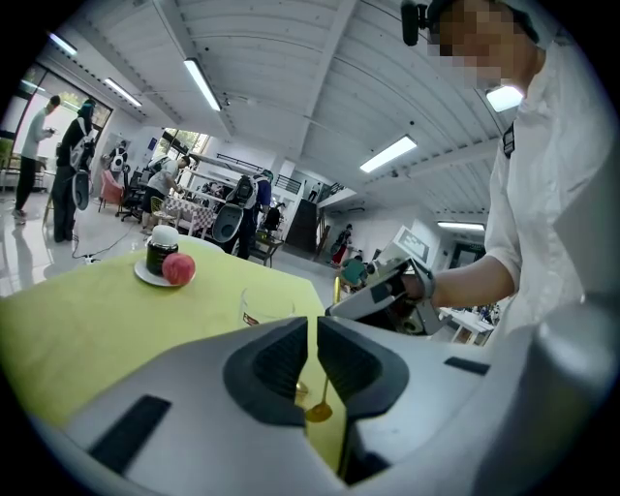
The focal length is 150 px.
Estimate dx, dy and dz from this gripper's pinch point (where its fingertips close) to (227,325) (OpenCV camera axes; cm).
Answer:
(-16.2, 9.3, 11.8)

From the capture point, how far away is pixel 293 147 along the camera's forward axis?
2940 mm

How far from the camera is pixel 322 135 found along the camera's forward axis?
7.298 feet

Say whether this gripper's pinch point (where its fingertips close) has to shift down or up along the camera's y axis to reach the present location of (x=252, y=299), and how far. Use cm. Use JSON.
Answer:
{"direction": "down", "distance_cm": 3.0}

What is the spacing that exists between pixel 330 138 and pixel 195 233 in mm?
3143

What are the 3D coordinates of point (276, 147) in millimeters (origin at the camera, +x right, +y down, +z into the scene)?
(-803, -2304, 3001)

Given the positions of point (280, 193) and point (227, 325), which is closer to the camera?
point (227, 325)

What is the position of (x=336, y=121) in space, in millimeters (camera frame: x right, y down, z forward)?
(380, -1854, 1772)

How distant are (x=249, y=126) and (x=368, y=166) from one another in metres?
2.588

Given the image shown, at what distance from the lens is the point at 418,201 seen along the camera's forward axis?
2.927 metres

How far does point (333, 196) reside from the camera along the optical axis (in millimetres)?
4400

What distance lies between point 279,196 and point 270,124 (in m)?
2.240

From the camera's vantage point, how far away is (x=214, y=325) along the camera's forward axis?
213 mm

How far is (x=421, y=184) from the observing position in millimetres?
2303

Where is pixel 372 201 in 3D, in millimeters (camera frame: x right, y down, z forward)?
(1783, -1286, 3975)

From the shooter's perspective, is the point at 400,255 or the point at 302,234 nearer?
the point at 400,255

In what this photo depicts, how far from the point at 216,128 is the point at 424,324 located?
4.431 m

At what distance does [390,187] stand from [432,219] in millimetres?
1430

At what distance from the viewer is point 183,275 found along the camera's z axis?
23.8 centimetres

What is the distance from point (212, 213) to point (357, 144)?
274.6 centimetres

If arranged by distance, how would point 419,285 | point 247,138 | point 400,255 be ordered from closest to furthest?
point 419,285 < point 400,255 < point 247,138

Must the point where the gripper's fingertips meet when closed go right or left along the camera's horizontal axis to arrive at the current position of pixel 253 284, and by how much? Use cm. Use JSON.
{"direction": "left", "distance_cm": 18.7}

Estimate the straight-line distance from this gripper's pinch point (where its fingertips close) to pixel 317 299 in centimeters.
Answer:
40.4

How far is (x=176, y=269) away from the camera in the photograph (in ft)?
0.739

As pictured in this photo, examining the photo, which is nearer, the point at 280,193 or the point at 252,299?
the point at 252,299

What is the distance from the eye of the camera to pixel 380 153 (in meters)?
1.670

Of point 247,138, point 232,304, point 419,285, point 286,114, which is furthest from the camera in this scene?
point 247,138
